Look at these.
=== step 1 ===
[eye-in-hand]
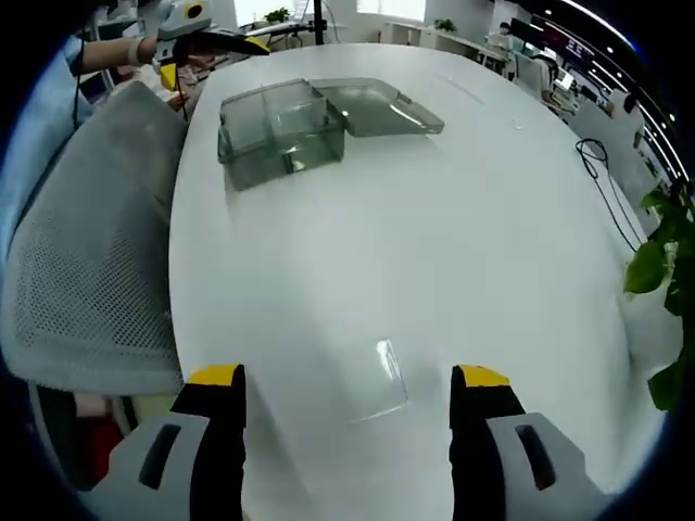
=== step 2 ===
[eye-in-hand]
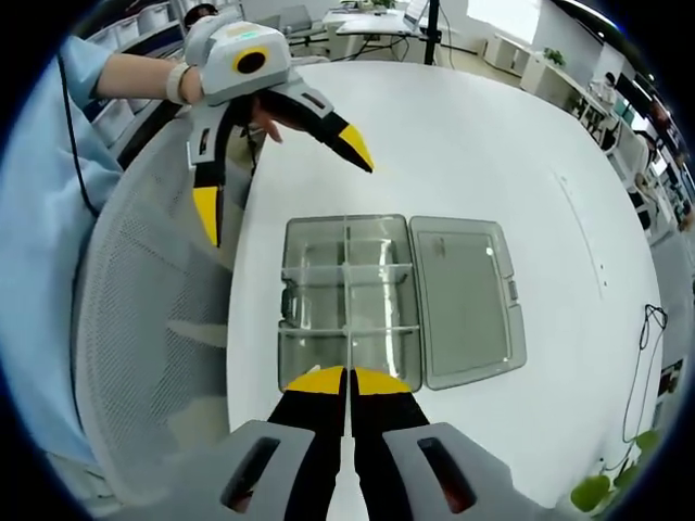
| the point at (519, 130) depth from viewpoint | 0.347 meters |
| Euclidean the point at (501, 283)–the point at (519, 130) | 0.427 meters |
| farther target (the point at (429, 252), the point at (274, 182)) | The point at (274, 182) |
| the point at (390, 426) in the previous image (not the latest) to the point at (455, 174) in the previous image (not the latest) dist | 0.237 meters |
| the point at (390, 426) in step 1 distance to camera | 0.116 meters |
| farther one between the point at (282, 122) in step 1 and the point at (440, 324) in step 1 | The point at (282, 122) in step 1 |
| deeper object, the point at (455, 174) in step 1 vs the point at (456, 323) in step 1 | The point at (455, 174) in step 1 |
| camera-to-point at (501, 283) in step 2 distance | 0.202 meters |
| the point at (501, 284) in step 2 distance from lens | 0.202 meters |
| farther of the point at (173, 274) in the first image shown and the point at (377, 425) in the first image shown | The point at (173, 274) in the first image shown |
